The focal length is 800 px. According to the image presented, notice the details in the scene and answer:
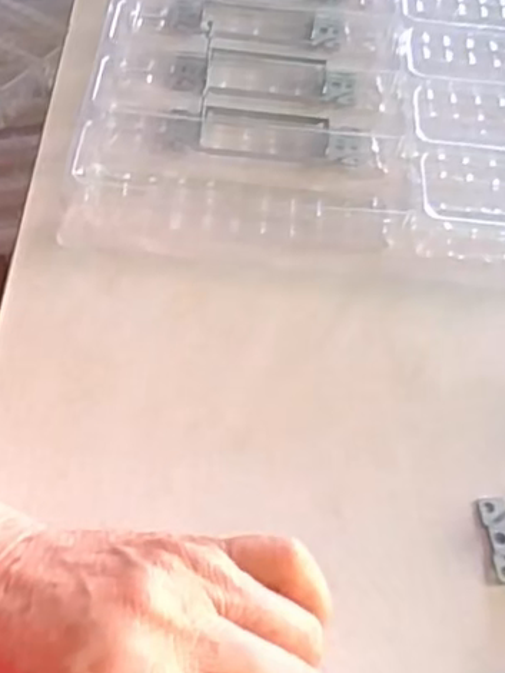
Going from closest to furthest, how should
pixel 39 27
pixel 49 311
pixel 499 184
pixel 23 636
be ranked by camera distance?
pixel 23 636, pixel 49 311, pixel 499 184, pixel 39 27

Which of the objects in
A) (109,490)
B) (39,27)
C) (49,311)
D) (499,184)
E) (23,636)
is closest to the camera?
(23,636)

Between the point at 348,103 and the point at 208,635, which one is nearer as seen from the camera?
the point at 208,635

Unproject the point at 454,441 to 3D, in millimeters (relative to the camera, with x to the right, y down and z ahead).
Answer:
(85, 44, 345)

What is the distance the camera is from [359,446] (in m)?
0.34

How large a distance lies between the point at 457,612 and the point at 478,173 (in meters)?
0.23

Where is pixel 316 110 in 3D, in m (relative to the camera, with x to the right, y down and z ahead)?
(0.037, -0.129, 0.450)

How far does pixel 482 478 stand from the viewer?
0.34 m

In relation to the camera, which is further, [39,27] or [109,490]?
[39,27]

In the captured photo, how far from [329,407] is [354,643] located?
0.308 feet

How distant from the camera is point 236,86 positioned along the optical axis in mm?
452

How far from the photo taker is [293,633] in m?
0.25

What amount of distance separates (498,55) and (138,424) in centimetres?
32.1

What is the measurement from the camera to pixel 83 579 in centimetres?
24.8

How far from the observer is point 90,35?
47.6cm

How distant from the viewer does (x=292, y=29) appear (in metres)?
0.48

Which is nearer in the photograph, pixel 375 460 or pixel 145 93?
pixel 375 460

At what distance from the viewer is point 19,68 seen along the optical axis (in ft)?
2.40

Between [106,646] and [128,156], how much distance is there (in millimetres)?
271

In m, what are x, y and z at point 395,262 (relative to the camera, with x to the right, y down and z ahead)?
(0.071, -0.037, 0.395)

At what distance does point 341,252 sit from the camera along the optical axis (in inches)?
15.63

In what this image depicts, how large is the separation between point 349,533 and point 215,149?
0.696 ft

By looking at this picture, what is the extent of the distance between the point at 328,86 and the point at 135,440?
24.2 centimetres
